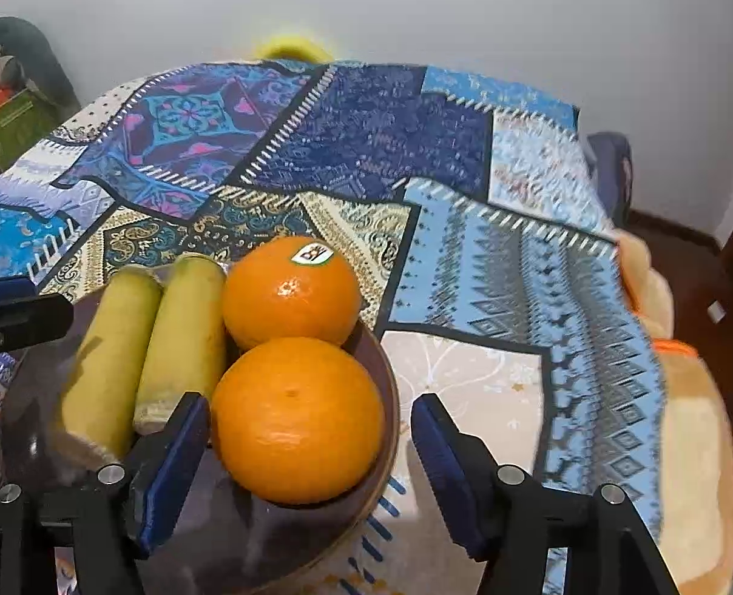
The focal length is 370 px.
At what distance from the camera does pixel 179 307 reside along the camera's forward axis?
0.526ft

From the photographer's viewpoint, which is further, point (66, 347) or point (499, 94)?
point (499, 94)

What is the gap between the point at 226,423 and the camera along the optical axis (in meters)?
0.115

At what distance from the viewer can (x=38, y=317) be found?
0.315ft

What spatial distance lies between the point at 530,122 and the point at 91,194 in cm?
41.9

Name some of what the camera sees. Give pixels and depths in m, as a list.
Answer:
- dark round plate (229, 550): 0.106 m

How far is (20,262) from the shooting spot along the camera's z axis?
0.191 meters

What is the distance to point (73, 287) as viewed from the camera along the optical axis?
0.199 meters

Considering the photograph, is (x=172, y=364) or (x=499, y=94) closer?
(x=172, y=364)

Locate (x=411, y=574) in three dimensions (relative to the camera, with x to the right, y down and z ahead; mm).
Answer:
(23, 109, 119)

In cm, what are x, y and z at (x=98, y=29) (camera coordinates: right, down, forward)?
(-87.7, -97.1, 80.0)

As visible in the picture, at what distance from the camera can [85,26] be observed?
0.775 metres

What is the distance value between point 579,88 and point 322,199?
1225 mm

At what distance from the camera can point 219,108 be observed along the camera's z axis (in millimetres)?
351

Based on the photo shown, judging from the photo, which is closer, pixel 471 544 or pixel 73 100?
pixel 471 544

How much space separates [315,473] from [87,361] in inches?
4.34

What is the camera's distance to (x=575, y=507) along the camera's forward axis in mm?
68

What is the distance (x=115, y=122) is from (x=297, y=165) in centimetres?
23.0
